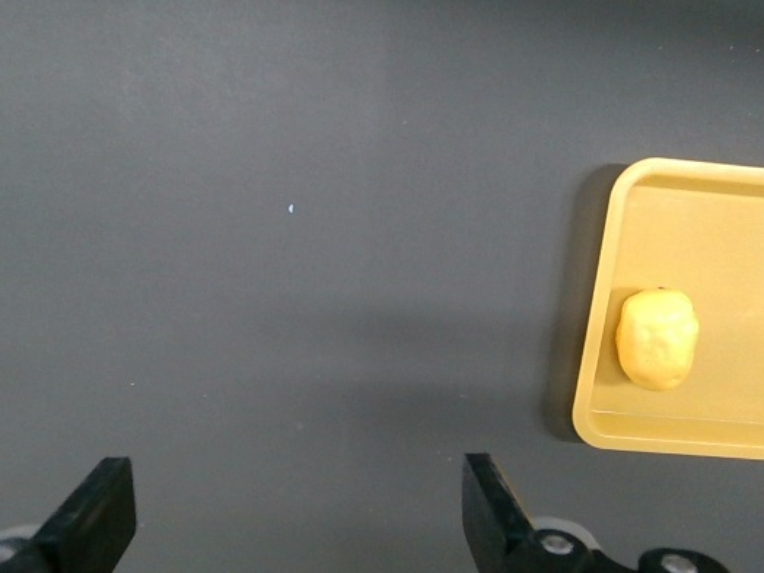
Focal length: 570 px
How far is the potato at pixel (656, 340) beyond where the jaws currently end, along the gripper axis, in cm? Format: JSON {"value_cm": 31.0}
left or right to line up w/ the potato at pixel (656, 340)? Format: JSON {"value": "right"}
